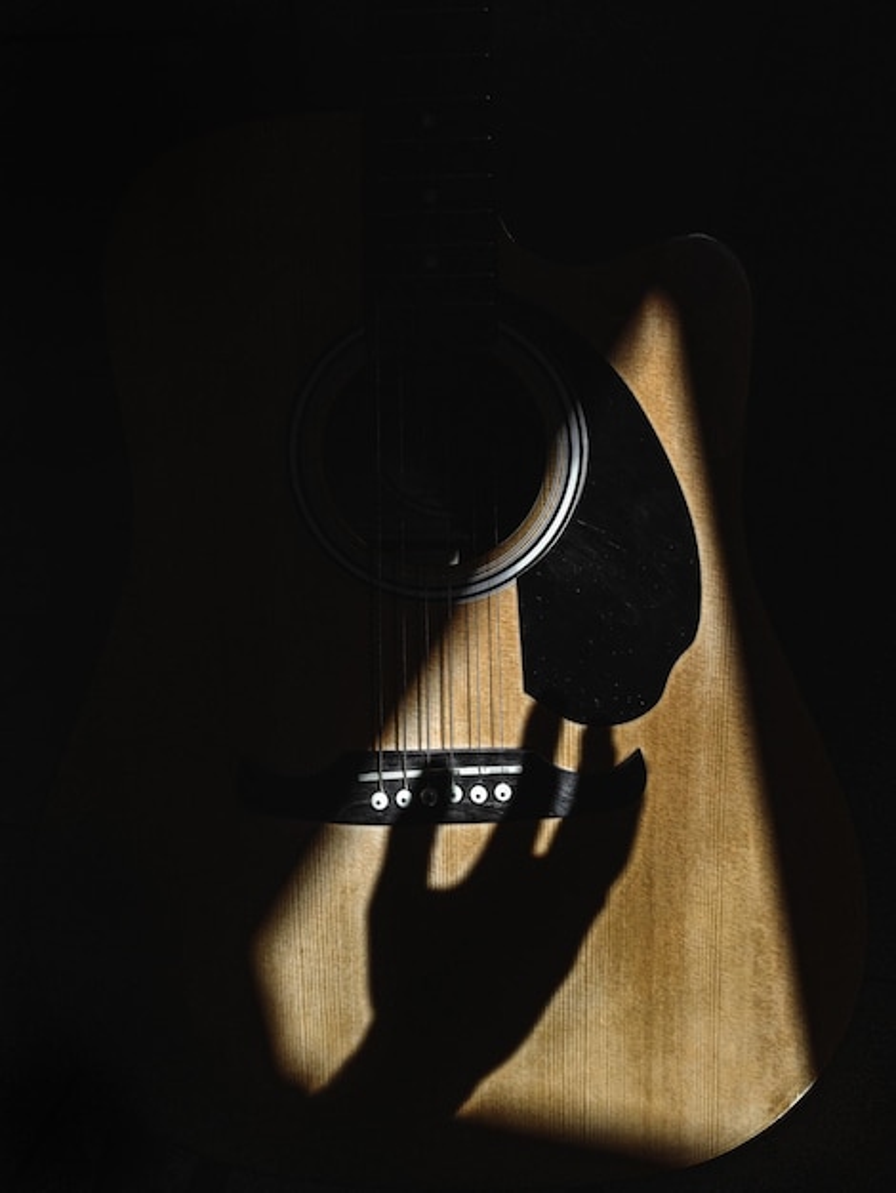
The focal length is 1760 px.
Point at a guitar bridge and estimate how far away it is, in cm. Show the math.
Position in the image: (439, 788)
Endpoints: (241, 791), (645, 780)
Size in the image = √((645 − 241)² + (791 − 780)²) = 404 px
Physical size ≈ 18.1 cm
Distance = focal length × physical size / size in the image = 1760 × 18.1 / 404 = 78.9 cm
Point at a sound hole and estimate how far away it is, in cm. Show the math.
Position in the image: (439, 465)
Endpoints: (290, 465), (584, 462)
Size in the image = √((584 − 290)² + (465 − 462)²) = 294 px
Physical size ≈ 13.5 cm
Distance = focal length × physical size / size in the image = 1760 × 13.5 / 294 = 80.8 cm
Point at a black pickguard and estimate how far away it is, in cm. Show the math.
Position in the image: (609, 557)
Endpoints: (586, 343), (609, 725)
Size in the image = √((609 − 586)² + (725 − 343)²) = 383 px
Physical size ≈ 17.0 cm
Distance = focal length × physical size / size in the image = 1760 × 17.0 / 383 = 78.1 cm
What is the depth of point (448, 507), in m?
0.84
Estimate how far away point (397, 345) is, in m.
0.78
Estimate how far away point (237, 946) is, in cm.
80.0
